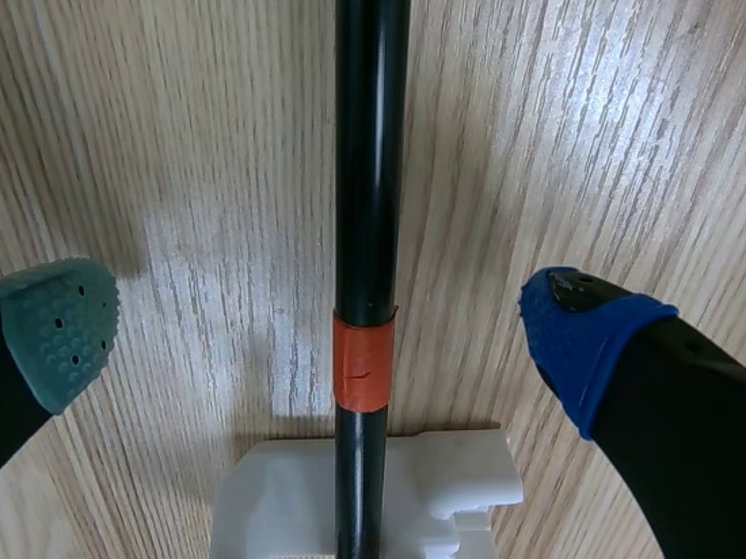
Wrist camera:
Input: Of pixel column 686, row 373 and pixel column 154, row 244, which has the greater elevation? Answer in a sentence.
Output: It's pixel column 686, row 373.
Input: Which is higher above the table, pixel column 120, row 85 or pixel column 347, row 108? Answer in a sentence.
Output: Pixel column 347, row 108 is higher.
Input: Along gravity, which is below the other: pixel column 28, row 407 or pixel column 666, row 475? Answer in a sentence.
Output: It's pixel column 28, row 407.
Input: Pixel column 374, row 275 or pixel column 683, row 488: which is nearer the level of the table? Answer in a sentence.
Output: It's pixel column 374, row 275.
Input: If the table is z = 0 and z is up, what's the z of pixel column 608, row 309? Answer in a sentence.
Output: Its height is 3.9 cm.
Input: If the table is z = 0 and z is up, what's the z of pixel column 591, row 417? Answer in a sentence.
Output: It's 4.4 cm up.
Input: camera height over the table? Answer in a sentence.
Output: It's 10.6 cm up.
